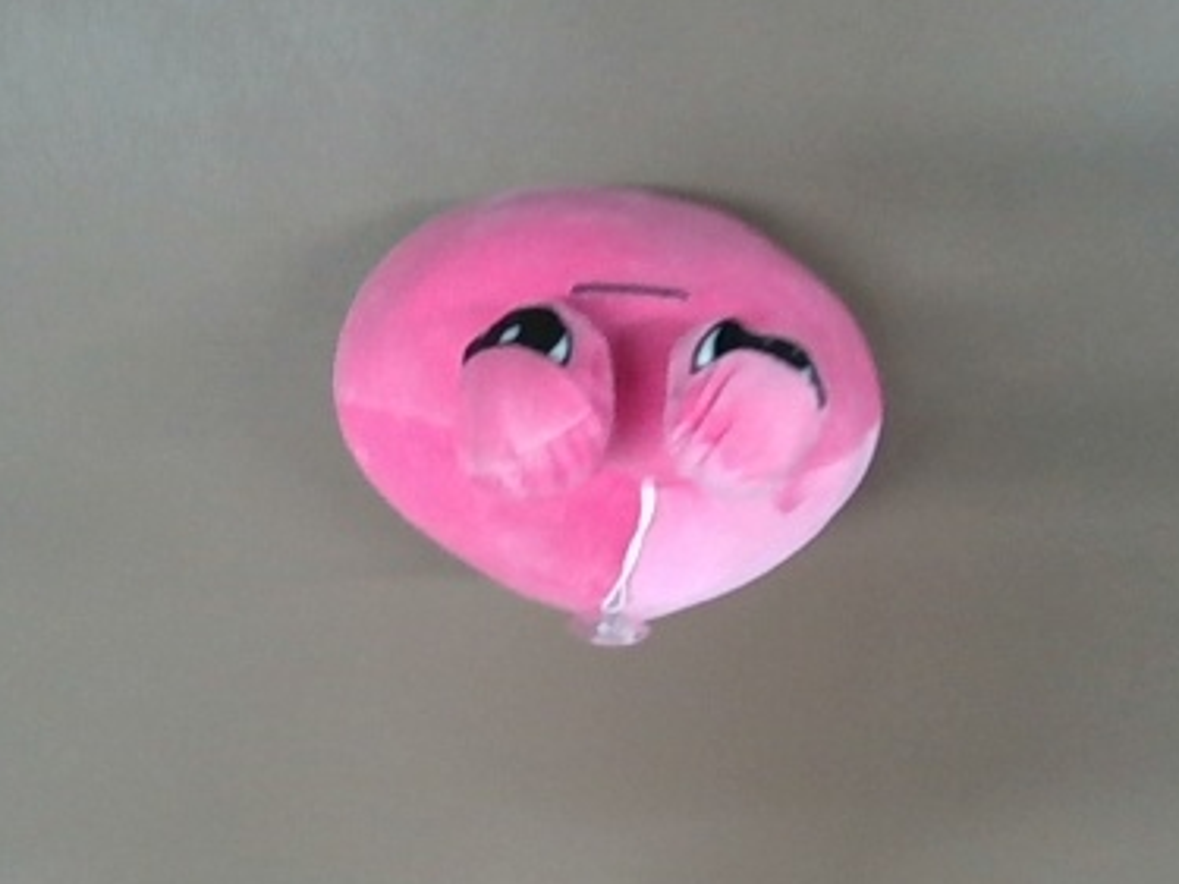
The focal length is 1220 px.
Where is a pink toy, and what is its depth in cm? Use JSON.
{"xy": [602, 394], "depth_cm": 33.1}
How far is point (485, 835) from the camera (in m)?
0.581
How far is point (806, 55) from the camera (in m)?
0.459
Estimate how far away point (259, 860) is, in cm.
58.6
